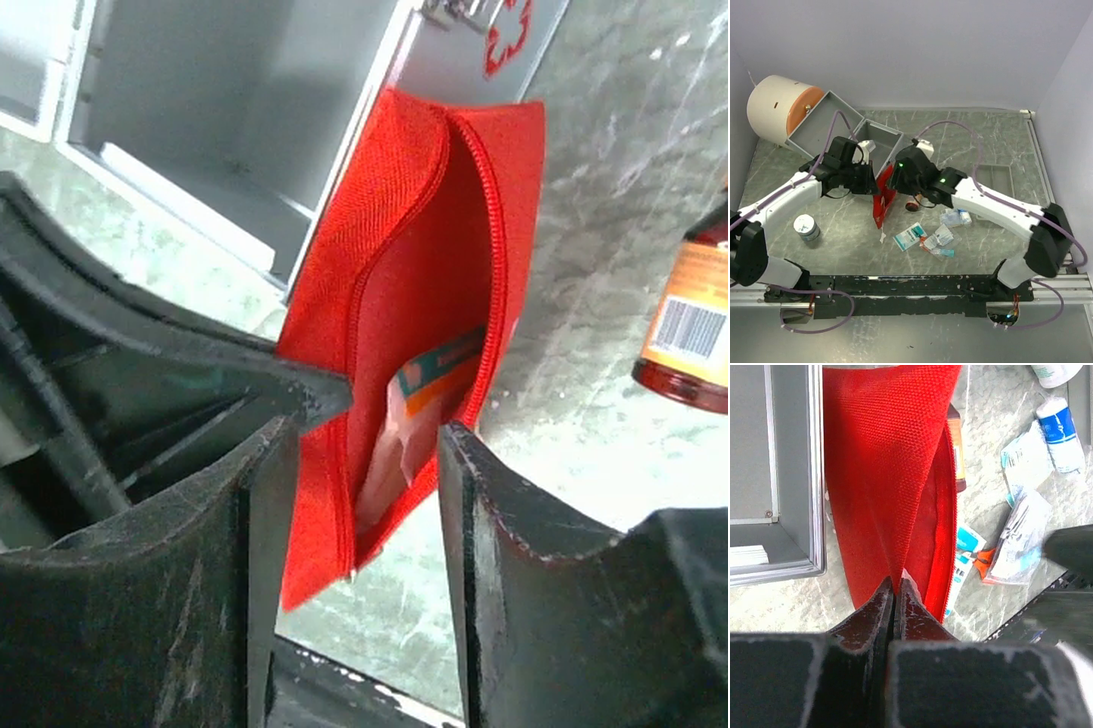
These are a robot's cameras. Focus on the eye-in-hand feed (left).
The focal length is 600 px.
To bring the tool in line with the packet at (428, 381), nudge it right.
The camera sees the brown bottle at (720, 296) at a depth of 22 centimetres.
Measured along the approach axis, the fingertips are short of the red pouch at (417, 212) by 6 centimetres.
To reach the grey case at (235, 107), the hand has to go left.
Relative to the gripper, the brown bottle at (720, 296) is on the right.
